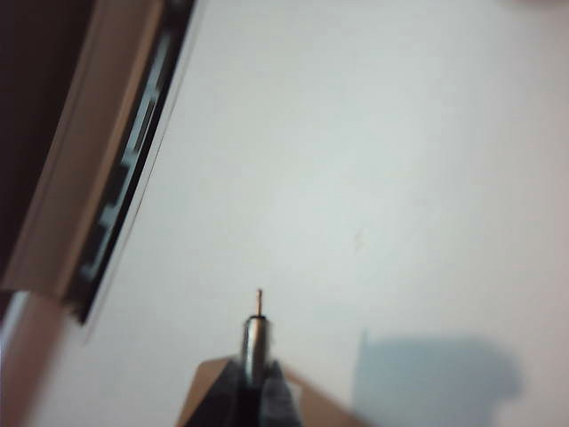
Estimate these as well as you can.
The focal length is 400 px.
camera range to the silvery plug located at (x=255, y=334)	9.3 cm.
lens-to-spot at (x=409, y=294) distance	26.1 cm.
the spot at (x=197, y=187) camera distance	38.8 cm.
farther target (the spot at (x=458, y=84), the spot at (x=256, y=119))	The spot at (x=256, y=119).
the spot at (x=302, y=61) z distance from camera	34.1 cm.
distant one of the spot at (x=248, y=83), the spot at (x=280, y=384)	The spot at (x=248, y=83).
